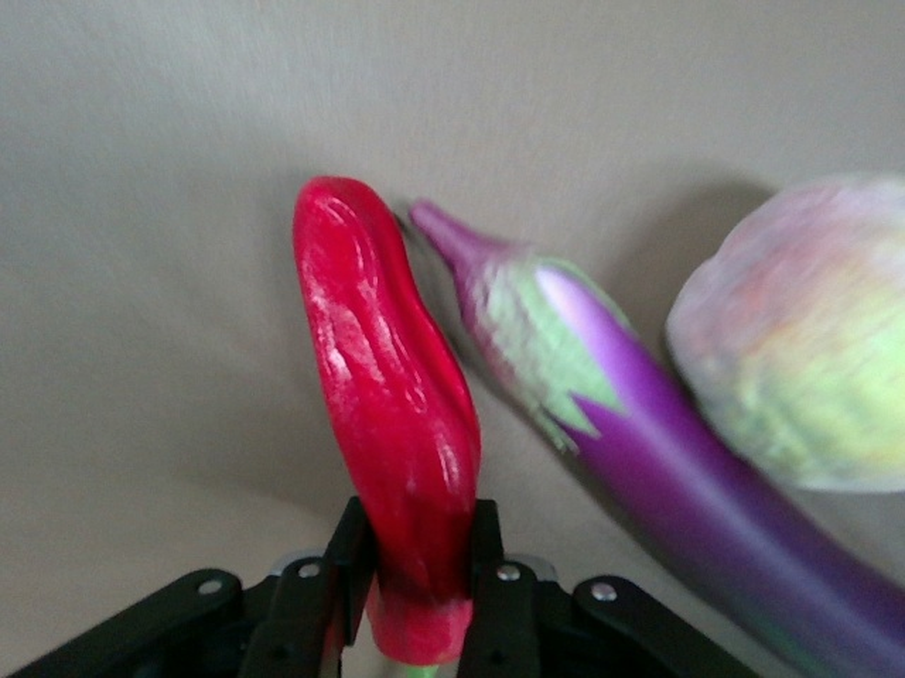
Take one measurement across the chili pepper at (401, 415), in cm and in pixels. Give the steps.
Physical size ≈ 3.3 cm
Endpoints: (334, 429), (471, 401)
Size in the image = √((471 − 334)² + (429 − 401)²) = 140 px
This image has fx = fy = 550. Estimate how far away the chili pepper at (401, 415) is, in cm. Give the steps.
Distance from the camera = focal length × physical size ÷ size in the image = 550 × 3.3 ÷ 140 = 13.0 cm
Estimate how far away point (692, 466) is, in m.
0.141
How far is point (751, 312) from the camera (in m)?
0.123
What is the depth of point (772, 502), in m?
0.148
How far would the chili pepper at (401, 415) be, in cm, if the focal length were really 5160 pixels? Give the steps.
Distance from the camera = focal length × physical size ÷ size in the image = 5160 × 3.3 ÷ 140 = 121.6 cm
